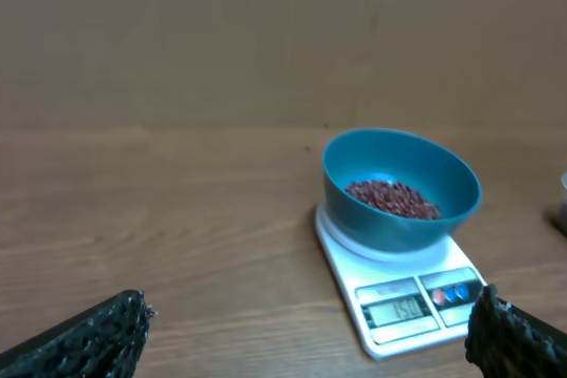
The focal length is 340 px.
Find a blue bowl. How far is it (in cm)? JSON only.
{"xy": [370, 153], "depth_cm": 43.3}
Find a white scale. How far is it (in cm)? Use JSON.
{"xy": [410, 290], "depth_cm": 33.8}
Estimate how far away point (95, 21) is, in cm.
45.7
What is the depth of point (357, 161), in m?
0.428
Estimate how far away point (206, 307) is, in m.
0.317
